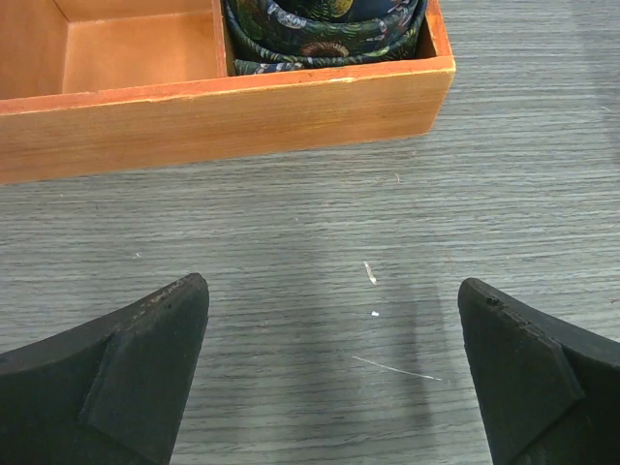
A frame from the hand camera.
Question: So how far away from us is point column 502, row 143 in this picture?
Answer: 19.8 cm.

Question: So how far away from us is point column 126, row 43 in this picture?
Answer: 21.5 cm.

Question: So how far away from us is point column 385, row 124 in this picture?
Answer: 18.6 cm.

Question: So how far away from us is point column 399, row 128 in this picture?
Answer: 19.0 cm.

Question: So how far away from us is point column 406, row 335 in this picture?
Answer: 17.0 cm.

